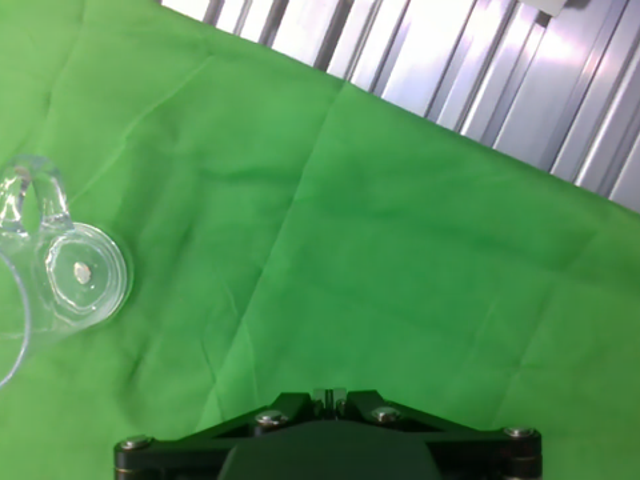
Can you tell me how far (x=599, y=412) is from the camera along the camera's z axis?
39.5 centimetres

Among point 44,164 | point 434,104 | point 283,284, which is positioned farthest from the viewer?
point 283,284

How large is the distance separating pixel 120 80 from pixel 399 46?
0.189 meters

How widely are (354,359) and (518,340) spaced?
0.362 ft

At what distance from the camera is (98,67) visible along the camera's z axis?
1.358ft

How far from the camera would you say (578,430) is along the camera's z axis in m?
0.398

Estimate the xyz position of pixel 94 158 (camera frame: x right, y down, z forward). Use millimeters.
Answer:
(-156, -57, 422)

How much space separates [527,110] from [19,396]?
1.342 ft

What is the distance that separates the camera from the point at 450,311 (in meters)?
0.401

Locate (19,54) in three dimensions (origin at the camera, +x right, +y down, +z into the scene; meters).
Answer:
(-0.206, -0.127, 0.420)

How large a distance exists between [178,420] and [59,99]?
239mm

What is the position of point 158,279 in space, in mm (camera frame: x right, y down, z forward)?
(-113, 28, 427)

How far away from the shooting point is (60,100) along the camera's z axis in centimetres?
42.0

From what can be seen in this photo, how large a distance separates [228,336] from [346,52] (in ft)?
0.686

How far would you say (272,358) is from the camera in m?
0.422

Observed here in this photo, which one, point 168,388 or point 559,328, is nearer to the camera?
point 559,328

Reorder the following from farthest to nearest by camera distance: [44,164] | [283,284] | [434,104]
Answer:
[283,284]
[434,104]
[44,164]

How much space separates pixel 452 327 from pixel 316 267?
10.0 cm

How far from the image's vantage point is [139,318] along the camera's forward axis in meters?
0.431

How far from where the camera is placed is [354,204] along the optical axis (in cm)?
40.1

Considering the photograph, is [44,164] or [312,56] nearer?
[44,164]

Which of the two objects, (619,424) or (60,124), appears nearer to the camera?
(619,424)

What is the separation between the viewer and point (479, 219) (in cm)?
38.9
